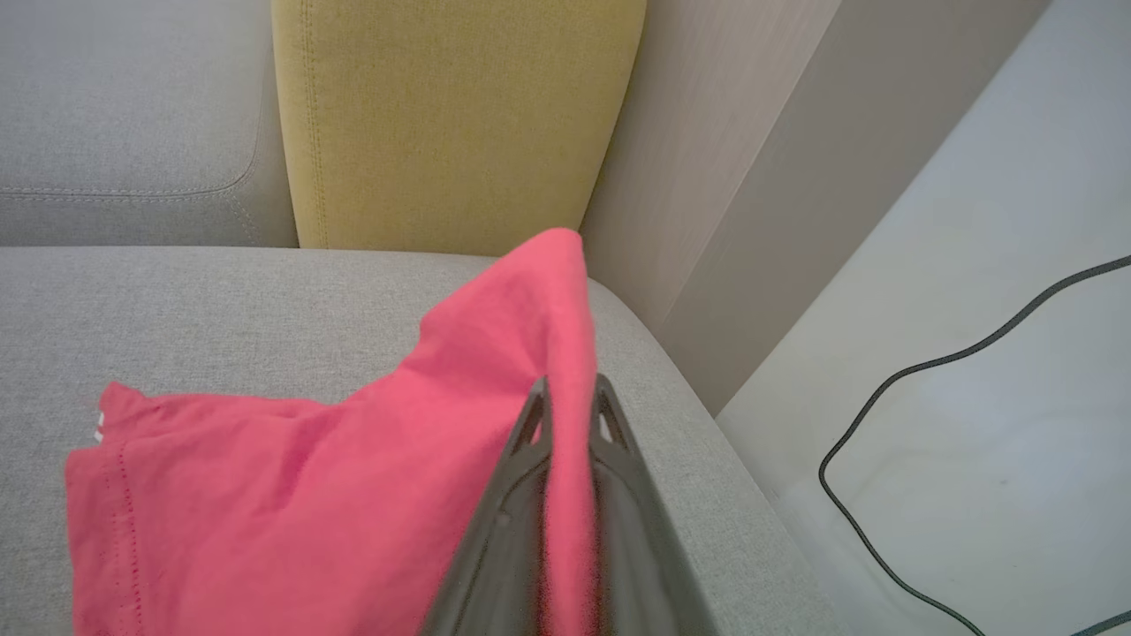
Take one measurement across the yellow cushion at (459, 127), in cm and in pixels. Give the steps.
True span ≈ 30.3 cm
Edges: (283, 127), (612, 127)
Span in the image = 612 - 283 = 329 px
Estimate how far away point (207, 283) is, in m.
0.269
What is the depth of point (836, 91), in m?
0.323
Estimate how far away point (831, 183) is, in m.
0.400
